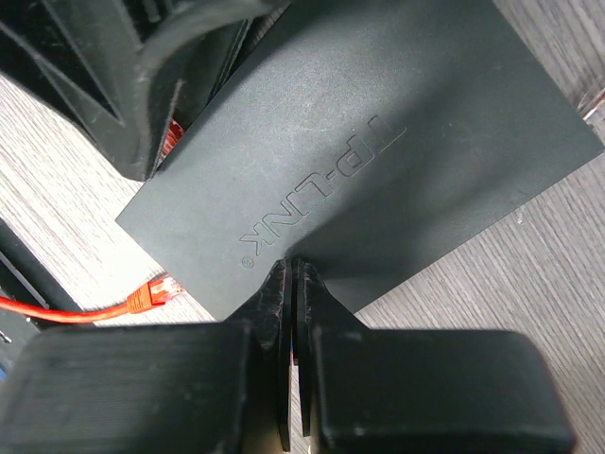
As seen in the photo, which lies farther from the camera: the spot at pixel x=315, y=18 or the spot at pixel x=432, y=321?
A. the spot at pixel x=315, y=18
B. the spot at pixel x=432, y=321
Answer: B.
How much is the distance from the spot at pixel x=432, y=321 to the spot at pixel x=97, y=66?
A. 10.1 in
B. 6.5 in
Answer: B.
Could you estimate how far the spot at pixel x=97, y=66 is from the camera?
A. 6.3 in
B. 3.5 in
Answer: B.
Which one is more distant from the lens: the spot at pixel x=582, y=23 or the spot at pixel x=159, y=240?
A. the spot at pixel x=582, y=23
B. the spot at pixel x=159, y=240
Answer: B.
